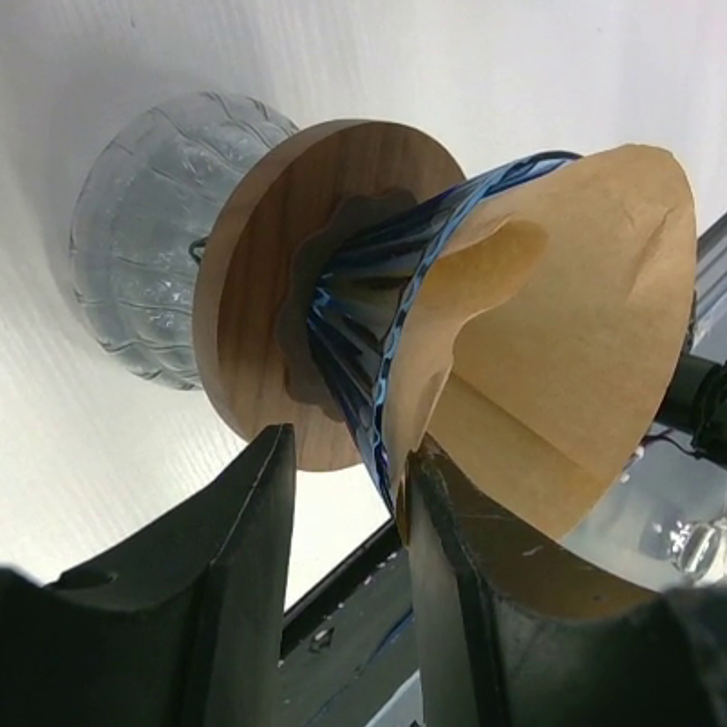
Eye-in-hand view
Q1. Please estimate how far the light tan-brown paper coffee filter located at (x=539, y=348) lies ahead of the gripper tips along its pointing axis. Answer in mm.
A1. 39 mm

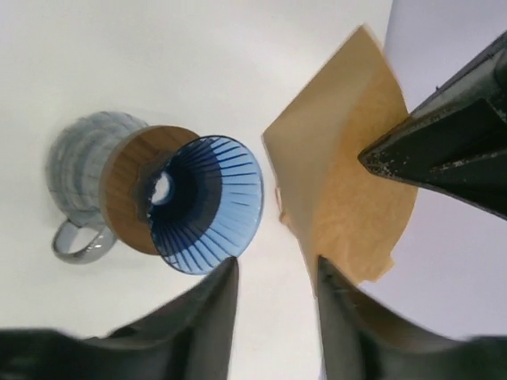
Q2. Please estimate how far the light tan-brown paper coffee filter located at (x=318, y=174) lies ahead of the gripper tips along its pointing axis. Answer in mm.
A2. 40 mm

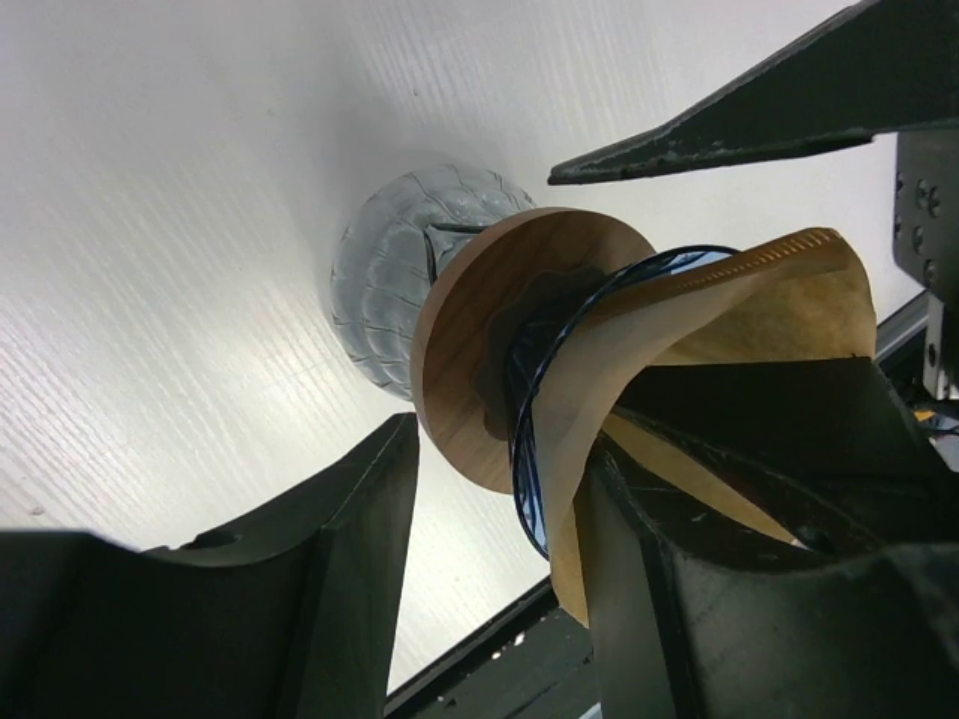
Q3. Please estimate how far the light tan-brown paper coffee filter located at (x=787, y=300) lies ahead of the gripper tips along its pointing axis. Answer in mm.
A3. 30 mm

